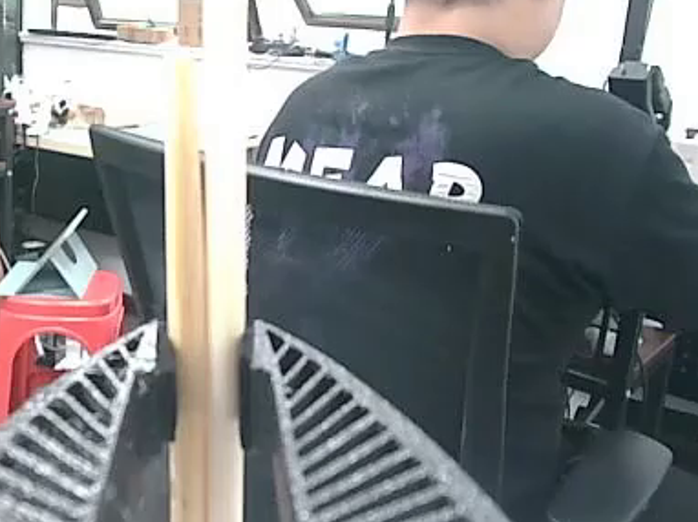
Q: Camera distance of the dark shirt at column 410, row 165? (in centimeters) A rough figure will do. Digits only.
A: 72
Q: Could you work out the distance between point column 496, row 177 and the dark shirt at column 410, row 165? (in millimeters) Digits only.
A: 74
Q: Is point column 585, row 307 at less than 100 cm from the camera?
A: yes
